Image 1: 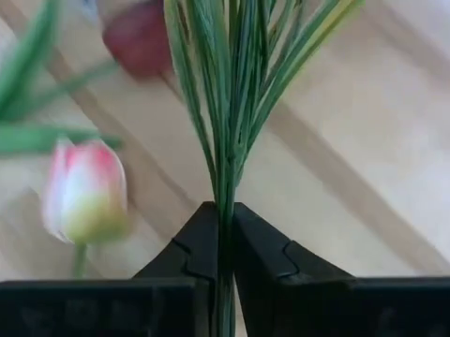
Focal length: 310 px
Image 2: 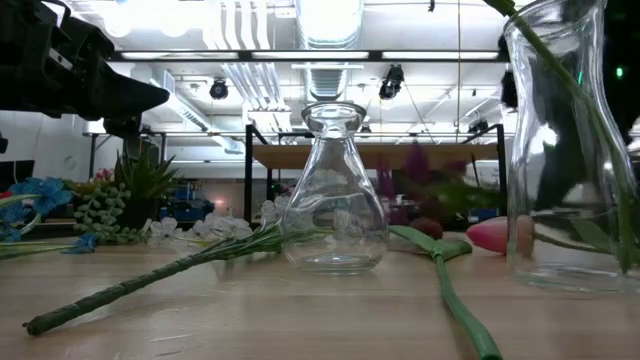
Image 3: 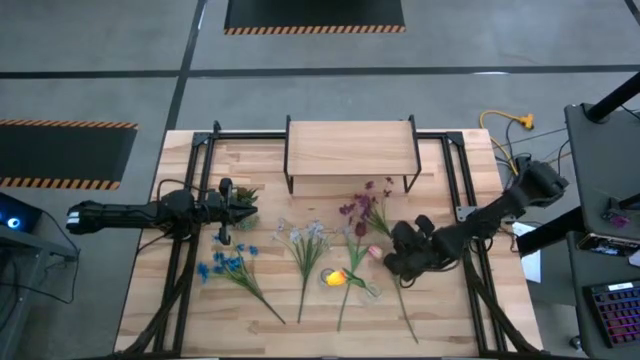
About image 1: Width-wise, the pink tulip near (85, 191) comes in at 3 centimeters.
